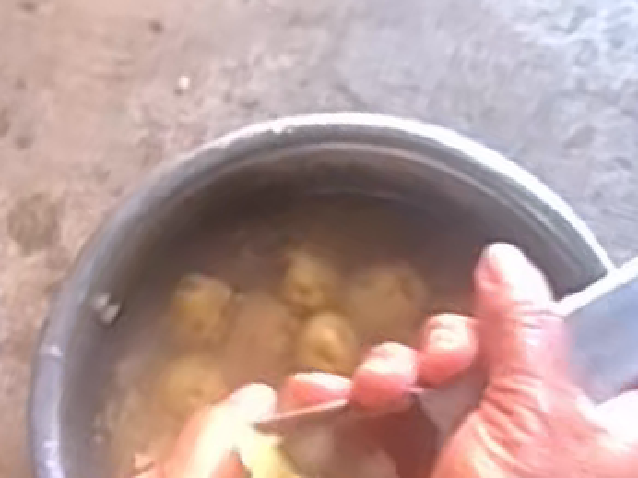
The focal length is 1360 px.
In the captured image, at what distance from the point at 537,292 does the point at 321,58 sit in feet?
1.363

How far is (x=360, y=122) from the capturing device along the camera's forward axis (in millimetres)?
699

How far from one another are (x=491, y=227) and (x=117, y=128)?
22.3 cm

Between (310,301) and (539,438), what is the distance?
14.11 inches

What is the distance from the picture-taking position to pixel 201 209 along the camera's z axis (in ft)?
2.250

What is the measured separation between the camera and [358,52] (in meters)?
0.798

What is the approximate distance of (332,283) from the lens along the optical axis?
717 mm

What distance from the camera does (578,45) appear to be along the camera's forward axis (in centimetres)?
80.2

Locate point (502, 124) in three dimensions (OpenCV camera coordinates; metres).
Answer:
(0.104, -0.065, 0.786)

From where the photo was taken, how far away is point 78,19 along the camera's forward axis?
0.796m

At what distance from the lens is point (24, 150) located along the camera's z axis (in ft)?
2.528

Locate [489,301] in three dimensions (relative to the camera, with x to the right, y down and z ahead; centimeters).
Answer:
(4.9, 1.8, 39.3)

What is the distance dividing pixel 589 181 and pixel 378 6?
0.527ft

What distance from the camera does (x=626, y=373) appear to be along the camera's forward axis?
40.4 cm

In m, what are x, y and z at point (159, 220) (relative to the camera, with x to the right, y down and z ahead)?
(-0.080, -0.009, 0.675)

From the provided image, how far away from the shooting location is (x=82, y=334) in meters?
0.660
